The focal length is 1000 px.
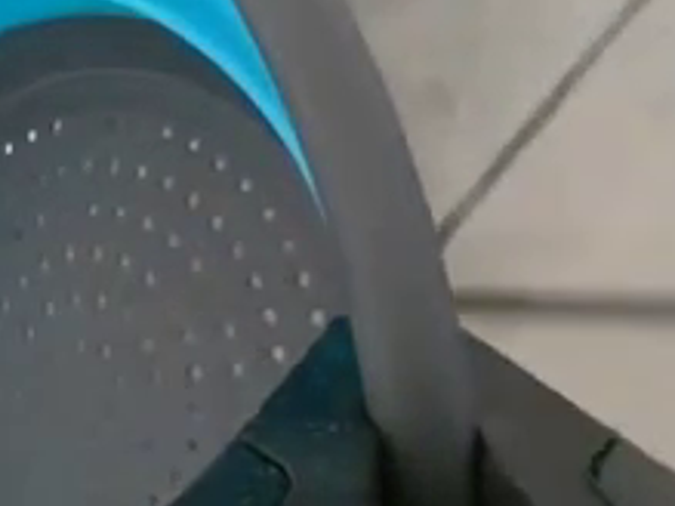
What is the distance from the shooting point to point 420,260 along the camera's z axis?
84 mm

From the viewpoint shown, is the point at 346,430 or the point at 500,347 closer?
the point at 346,430

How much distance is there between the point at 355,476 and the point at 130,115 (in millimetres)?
100

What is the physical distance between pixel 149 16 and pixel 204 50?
0.013 metres

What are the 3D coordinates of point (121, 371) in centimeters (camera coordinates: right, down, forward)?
(-3.4, 1.9, 15.7)

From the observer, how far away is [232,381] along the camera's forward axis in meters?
0.148

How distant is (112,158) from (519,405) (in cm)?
9.4

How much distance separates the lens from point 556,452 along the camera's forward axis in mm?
74

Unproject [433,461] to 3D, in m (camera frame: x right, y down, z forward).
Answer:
(0.007, 0.016, 0.081)

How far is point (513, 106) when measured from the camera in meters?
3.048

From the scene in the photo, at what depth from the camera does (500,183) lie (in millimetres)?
2694

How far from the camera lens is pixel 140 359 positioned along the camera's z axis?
15.5cm

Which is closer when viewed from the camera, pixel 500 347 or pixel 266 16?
pixel 266 16

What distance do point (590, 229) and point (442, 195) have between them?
572 mm

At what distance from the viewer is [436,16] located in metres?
4.085

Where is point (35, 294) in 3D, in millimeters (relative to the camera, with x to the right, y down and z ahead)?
(-50, 7, 164)

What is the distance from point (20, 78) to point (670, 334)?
1.863m

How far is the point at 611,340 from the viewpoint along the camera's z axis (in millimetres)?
1968

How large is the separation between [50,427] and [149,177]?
4.5 centimetres

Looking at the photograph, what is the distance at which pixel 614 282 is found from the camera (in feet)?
6.916
